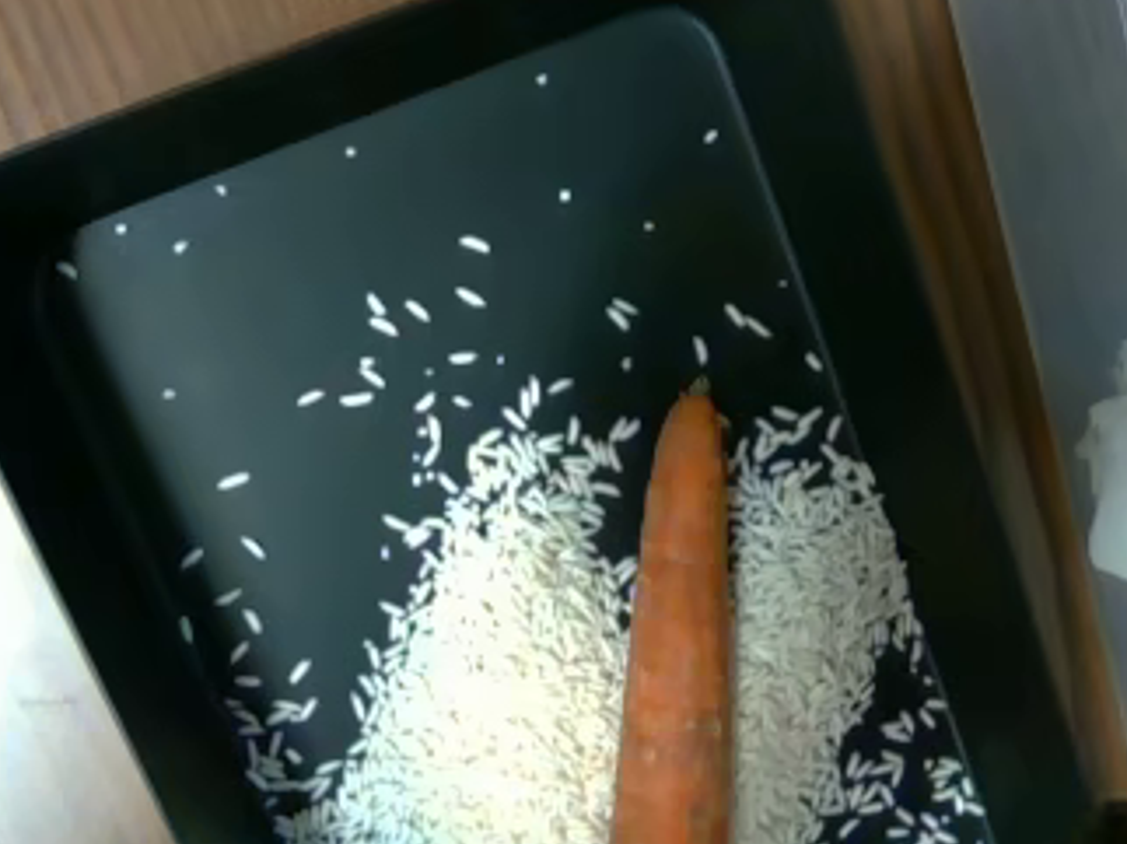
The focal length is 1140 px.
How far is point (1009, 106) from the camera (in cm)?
27.6
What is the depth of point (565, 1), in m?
0.24
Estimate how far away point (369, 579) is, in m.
0.27
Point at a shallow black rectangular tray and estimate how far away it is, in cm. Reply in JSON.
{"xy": [600, 110], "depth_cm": 26.2}
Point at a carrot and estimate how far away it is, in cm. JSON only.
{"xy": [670, 786], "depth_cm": 25.6}
